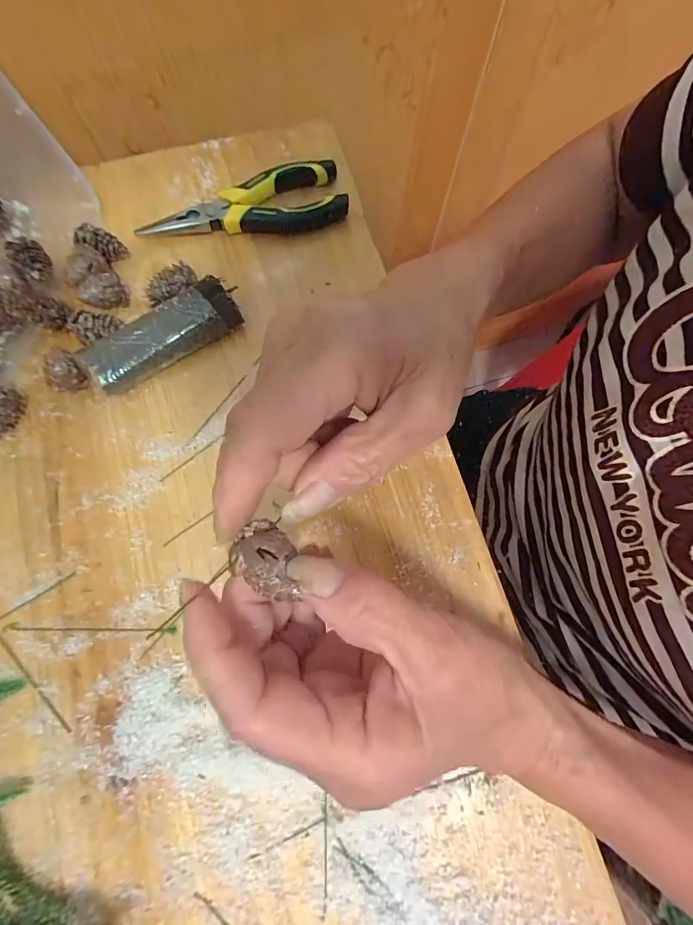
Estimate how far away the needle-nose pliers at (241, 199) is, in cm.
31.2
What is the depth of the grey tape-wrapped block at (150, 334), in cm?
27.7
